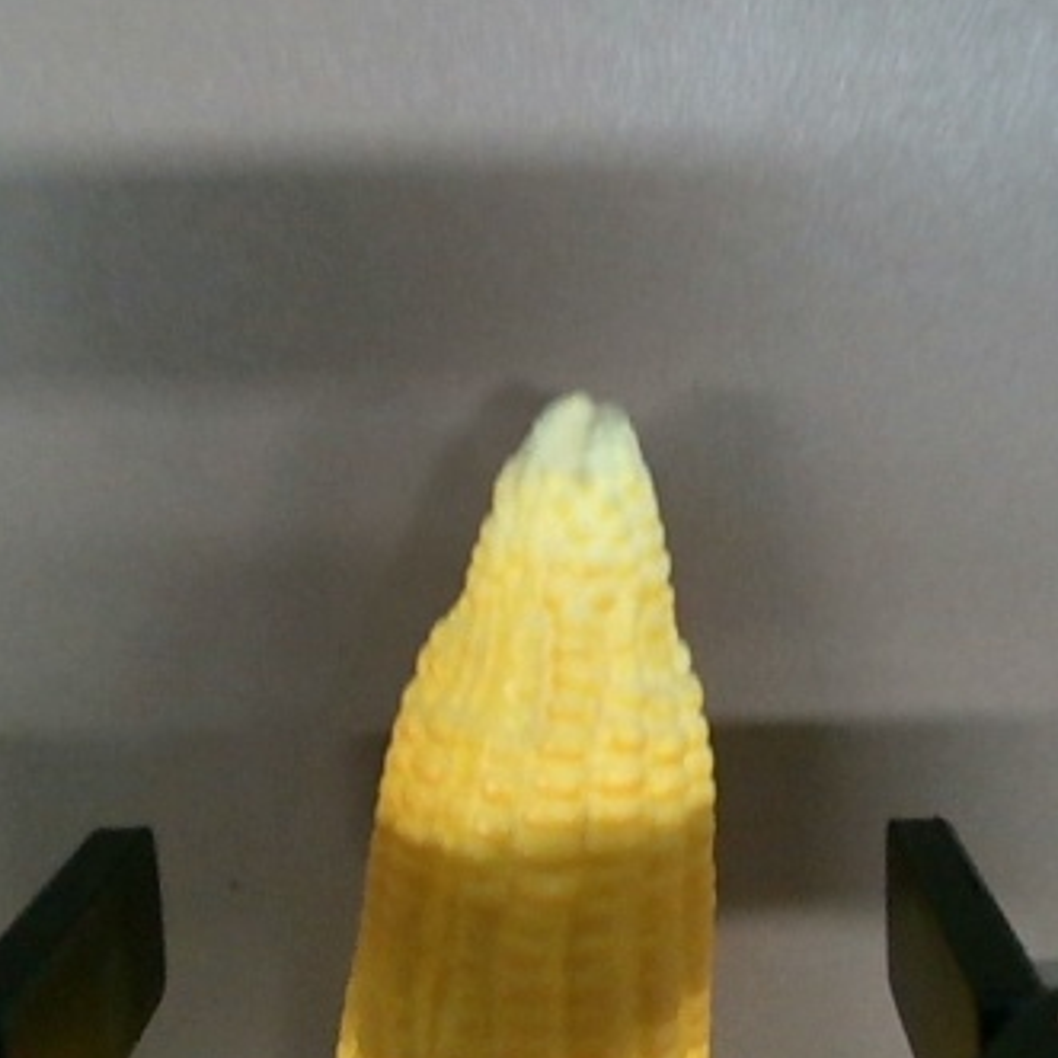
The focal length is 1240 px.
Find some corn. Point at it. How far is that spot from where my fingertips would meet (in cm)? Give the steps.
Where the fingertips would meet: at (527, 838), depth ≈ 16.4 cm
Corn: at (532, 966), depth ≈ 13.7 cm
Forward = object depth - fingertip depth = 13.7 - 16.4 = -2.7 cm
Right of the fingertips ≈ 0.2 cm
Down from the fingertips ≈ 0.5 cm
Straight-line distance = sqrt(forward^2 + right^2 + down^2) = sqrt((-2.7)^2 + 0.2^2 + 0.5^2) = 2.8 cm
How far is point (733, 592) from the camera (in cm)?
16.8
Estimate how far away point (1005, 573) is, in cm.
16.8
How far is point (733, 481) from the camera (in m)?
0.165
